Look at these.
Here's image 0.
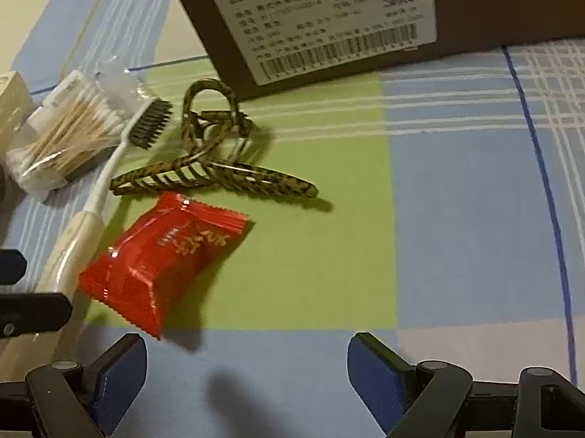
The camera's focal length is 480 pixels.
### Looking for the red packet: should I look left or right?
left

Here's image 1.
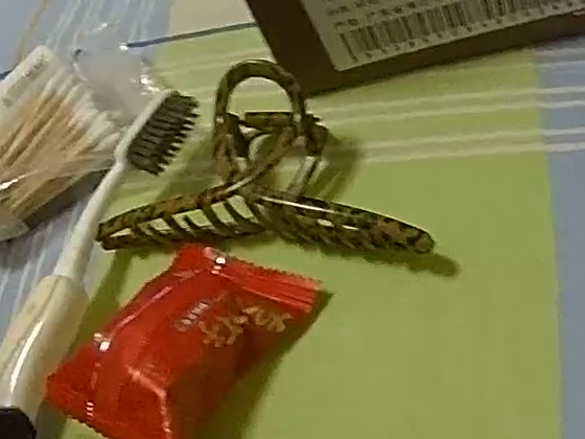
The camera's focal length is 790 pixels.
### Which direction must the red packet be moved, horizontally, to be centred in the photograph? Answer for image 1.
right

